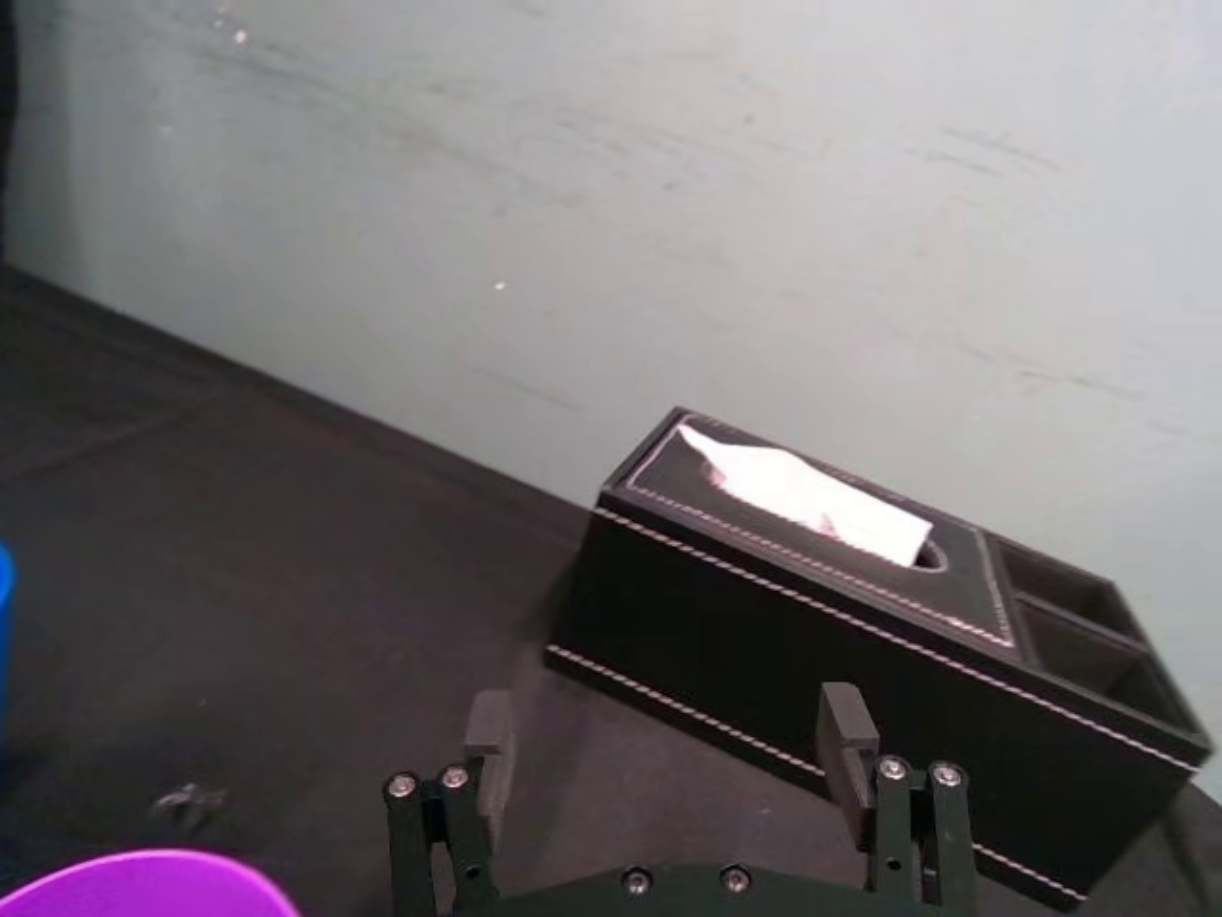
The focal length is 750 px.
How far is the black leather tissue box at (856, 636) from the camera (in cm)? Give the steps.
Physical span ~ 23.5 cm
Opposite edges: (594, 511), (1178, 790)
Span in the image = sqrt((1178 - 594)**2 + (790 - 511)**2) = 647 px
Depth = focal length * physical span / span in the image = 750 * 23.5 / 647 = 27.2 cm
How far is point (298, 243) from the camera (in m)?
0.774
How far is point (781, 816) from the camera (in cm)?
30.3
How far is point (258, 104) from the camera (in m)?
0.734
